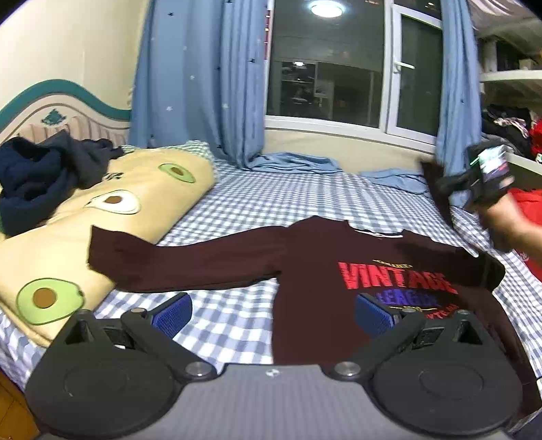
As seen in the photo, which lies farther from the camera: the bed seen at (271,199) or the point at (294,241)?

bed seen at (271,199)

As seen in the photo, which lies farther from the camera: the point at (250,200) or the point at (77,180)?

point at (250,200)

As seen in the photo, which lies farther from the camera: the point at (245,21) or the point at (213,402)?

point at (245,21)

As seen in the photo, which lies farther from the camera: the point at (150,78) or the point at (288,325)?

point at (150,78)

Estimate the distance that separates the point at (245,21) and the bed seen at (271,199). Use cm. Number only.

106.6

The point at (294,241) from the point at (150,78), distance? Use cm. Number only.

152.3

The point at (77,180) is how far from the point at (288,325)? Use cm. Number only.

71.5

